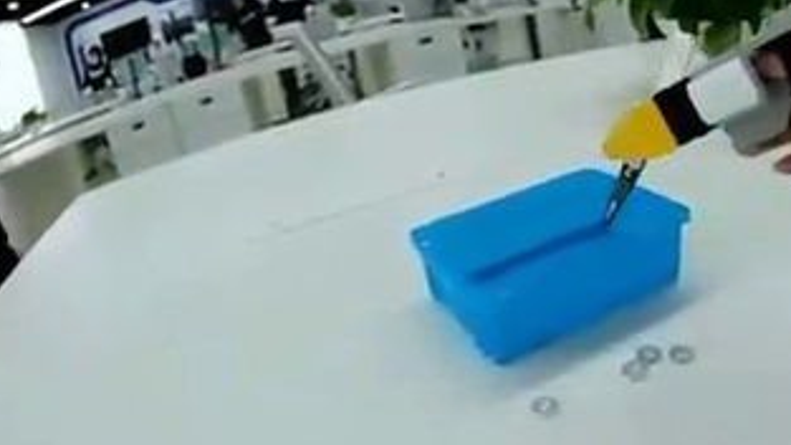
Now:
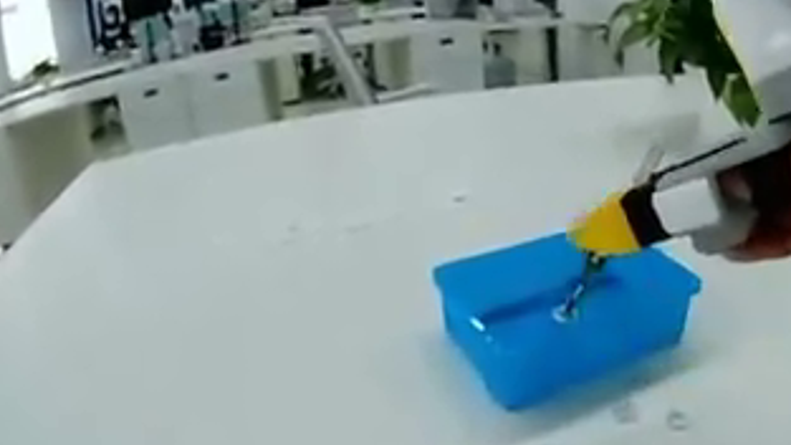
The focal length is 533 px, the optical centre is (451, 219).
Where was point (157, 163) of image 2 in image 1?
[145, 181]
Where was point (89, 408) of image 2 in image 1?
[81, 414]
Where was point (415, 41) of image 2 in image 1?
[395, 45]
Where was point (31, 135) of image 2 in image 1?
[25, 184]
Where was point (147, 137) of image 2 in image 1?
[137, 165]
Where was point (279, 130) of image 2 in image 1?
[264, 137]
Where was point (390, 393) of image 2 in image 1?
[377, 362]
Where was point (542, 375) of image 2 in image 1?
[534, 325]
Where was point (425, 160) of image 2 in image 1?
[407, 145]
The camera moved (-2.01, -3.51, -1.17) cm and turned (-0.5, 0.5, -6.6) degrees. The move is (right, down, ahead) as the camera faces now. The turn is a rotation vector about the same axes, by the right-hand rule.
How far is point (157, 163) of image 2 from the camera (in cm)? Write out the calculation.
Match in image 1: (145, 181)
Lens distortion: too large to triangulate
Depth by eye ≈ 92.1 cm
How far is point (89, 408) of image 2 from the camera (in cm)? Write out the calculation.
Match in image 1: (81, 414)
Lens distortion: too large to triangulate
Depth by eye ≈ 33.3 cm
